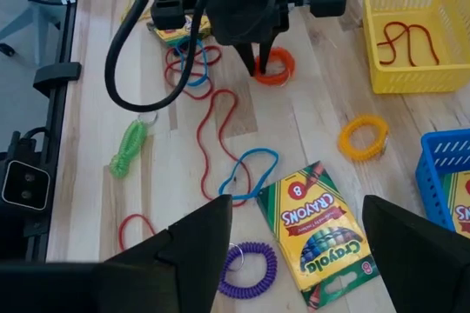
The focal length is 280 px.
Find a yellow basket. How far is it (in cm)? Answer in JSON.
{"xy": [455, 20], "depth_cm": 31.9}
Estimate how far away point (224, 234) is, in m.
0.09
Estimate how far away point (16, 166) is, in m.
0.27
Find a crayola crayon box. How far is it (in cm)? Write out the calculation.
Location: (319, 236)
Edges: (288, 175), (347, 292)
Size in the image = √((347 - 288)² + (292 - 175)²) = 131 px
True size ≈ 11.5 cm
Depth = focal length · true size / size in the image = 280 · 11.5 / 131 = 24.6 cm
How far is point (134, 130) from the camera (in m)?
0.32
